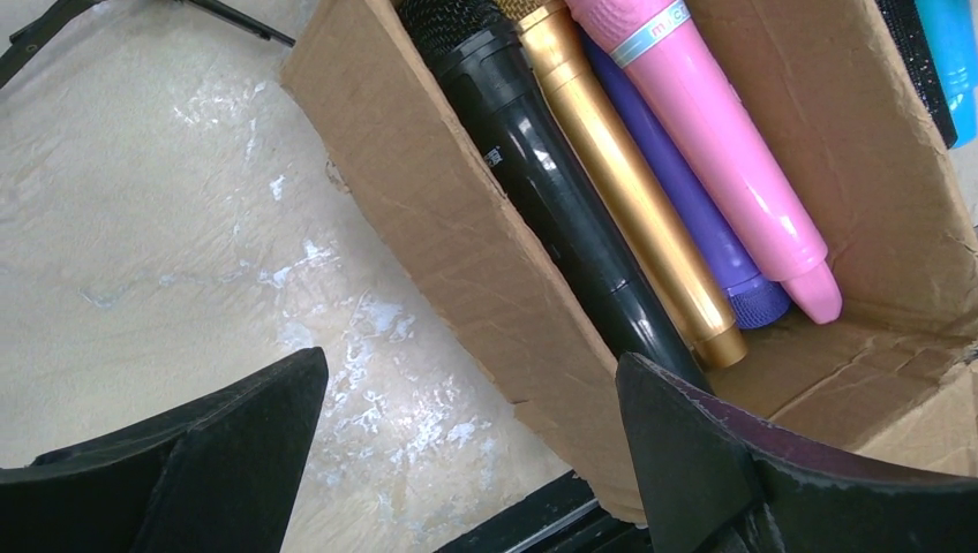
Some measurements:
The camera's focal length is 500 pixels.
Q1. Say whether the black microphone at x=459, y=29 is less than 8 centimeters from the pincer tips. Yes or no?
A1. no

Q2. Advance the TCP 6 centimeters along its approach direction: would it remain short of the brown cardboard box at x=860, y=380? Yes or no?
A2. no

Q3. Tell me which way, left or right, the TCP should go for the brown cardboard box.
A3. right

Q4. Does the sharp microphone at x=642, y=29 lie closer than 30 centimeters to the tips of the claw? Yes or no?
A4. yes

